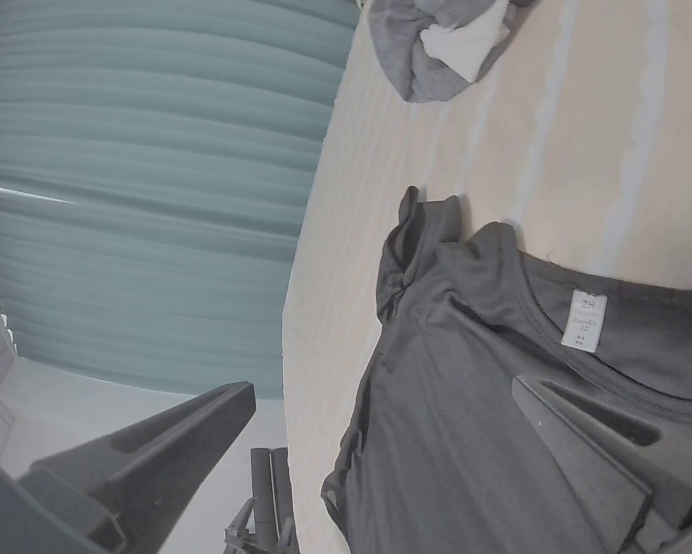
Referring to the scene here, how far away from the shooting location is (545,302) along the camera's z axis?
0.156 m

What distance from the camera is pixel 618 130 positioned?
0.107 m

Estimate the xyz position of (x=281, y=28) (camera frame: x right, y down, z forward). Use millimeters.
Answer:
(-347, -1188, 1064)

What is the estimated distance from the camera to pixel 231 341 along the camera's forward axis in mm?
2080

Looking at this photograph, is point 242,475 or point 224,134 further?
point 242,475

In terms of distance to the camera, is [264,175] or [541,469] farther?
[264,175]

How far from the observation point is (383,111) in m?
0.470

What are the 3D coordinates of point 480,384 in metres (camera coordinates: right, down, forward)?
(0.101, 0.085, 0.199)

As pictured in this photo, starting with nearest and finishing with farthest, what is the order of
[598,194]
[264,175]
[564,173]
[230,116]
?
[598,194] → [564,173] → [230,116] → [264,175]

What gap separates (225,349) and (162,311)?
0.552m

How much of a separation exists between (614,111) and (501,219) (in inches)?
4.46

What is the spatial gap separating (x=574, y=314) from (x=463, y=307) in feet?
0.305

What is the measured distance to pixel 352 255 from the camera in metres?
0.537

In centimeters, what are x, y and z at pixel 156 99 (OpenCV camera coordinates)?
(-98.0, -84.6, 111.3)

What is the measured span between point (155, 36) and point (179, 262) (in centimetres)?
125.8

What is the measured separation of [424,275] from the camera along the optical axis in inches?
10.67

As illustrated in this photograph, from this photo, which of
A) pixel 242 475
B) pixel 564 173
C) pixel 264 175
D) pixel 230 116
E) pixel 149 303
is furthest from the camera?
pixel 242 475

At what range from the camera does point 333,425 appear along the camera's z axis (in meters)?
0.536

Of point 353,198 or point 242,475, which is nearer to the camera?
point 353,198

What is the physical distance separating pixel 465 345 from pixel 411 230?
0.140 m

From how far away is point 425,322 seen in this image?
274 mm

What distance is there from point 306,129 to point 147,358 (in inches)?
80.51

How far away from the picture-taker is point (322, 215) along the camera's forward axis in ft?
2.834
